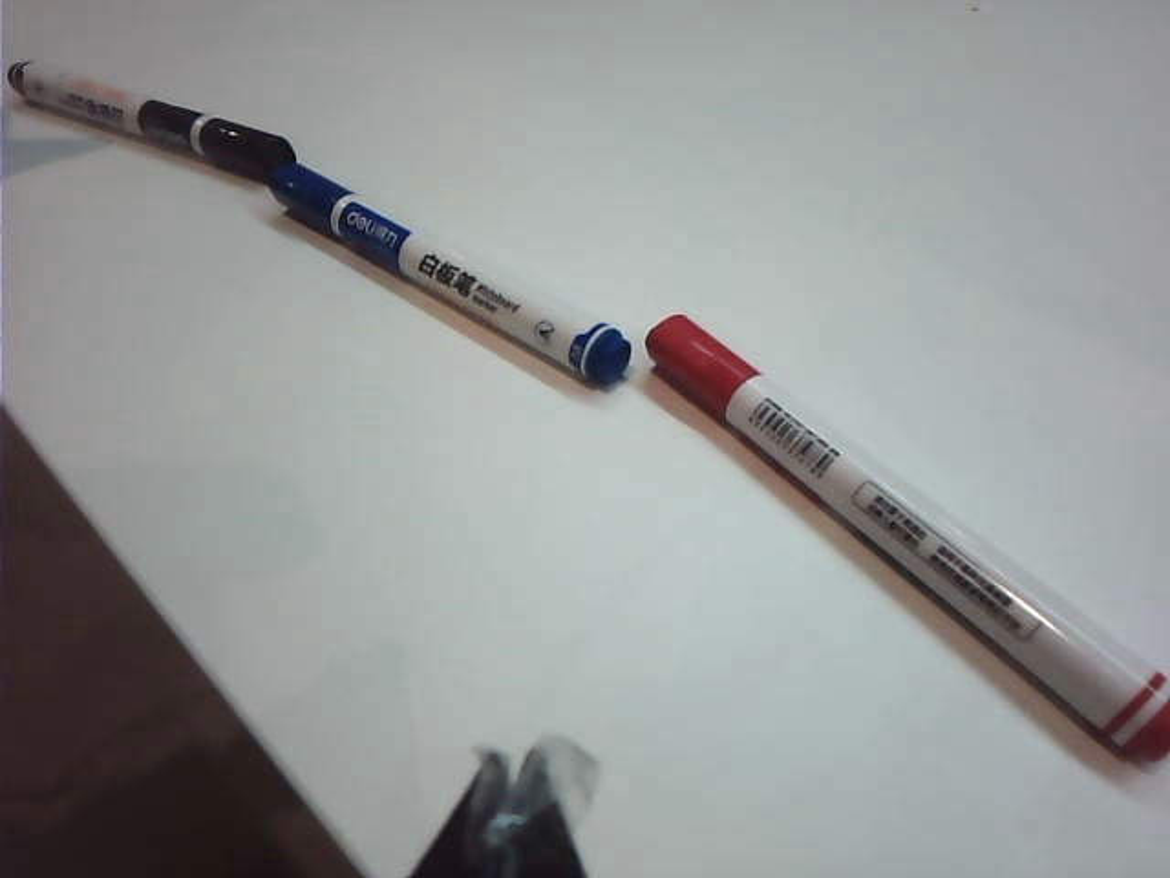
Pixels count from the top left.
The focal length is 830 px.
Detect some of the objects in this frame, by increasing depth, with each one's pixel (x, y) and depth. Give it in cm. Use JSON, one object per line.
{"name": "red whiteboard marker", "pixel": [1123, 699], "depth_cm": 15.7}
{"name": "blue whiteboard marker", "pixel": [596, 352], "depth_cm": 22.4}
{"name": "black whiteboard marker", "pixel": [253, 154], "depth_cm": 29.8}

